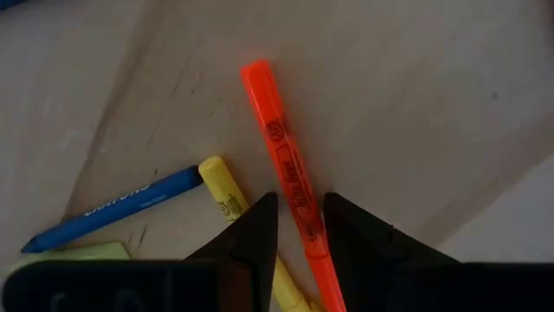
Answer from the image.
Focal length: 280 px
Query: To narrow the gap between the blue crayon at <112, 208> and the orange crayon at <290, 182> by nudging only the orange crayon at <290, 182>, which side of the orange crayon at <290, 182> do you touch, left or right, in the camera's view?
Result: right
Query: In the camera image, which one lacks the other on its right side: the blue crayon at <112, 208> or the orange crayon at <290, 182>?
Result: the orange crayon
